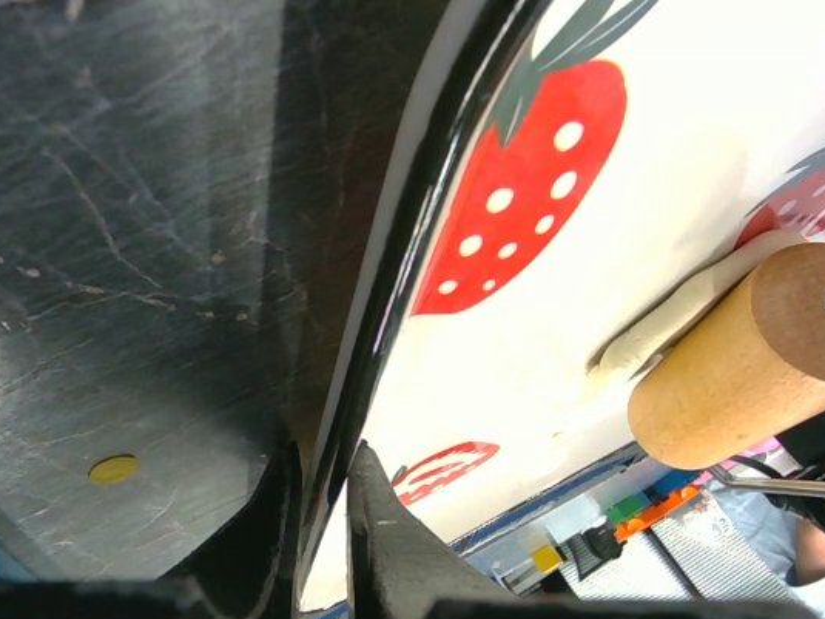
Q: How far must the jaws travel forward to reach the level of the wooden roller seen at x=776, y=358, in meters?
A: It's 0.032 meters.
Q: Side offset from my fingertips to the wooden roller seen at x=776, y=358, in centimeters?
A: That's 11.7 centimeters to the right.
